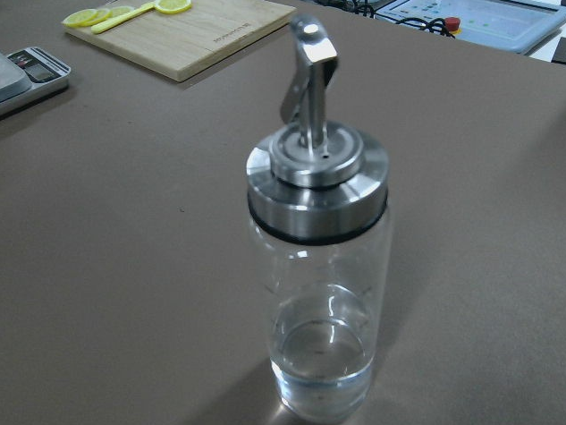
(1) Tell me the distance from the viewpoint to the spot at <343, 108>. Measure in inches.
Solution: 18.3 in
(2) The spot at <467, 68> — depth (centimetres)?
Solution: 49.9 cm
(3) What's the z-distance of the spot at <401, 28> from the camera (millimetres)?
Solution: 594 mm
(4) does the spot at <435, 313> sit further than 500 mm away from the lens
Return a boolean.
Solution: False
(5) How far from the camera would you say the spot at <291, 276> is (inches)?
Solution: 6.2 in
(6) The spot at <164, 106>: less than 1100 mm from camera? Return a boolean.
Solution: True
